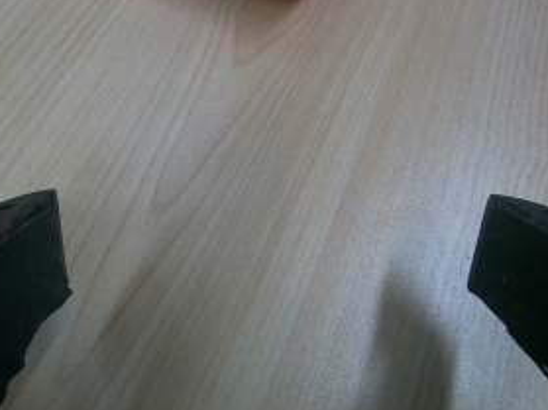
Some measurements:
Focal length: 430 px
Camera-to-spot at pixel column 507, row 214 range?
8.4 cm
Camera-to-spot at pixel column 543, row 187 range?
12.9 cm
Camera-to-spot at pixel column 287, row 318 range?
10.8 cm
